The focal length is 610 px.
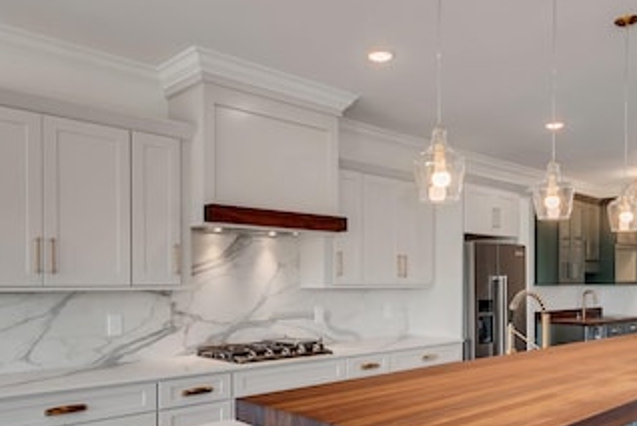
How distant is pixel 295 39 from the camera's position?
3.22 meters

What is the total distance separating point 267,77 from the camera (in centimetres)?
368

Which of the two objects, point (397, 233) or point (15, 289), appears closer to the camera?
point (15, 289)

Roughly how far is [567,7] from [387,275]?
7.72 feet

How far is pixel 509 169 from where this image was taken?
6.24 meters

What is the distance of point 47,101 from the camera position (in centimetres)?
304

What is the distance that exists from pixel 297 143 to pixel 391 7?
127 cm

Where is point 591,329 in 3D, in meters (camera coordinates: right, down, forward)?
(2.92, 1.24, 6.27)

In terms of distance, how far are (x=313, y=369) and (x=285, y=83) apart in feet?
5.69

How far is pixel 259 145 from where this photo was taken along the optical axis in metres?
3.73

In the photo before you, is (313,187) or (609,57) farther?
(313,187)

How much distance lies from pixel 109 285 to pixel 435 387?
2062 millimetres

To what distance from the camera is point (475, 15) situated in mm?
2873

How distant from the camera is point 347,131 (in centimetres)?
478

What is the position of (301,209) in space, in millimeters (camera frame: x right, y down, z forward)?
(-100, -14, 3885)

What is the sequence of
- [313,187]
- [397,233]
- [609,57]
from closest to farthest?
1. [609,57]
2. [313,187]
3. [397,233]

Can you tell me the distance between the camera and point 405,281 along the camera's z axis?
185 inches

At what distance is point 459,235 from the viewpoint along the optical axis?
16.3 feet

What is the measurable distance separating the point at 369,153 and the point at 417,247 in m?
0.84

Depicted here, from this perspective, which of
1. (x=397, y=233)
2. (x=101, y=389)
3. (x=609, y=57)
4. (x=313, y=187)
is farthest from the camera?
(x=397, y=233)

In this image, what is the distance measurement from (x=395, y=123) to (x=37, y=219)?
274cm

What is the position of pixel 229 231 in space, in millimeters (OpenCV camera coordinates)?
(-553, 125, 3881)
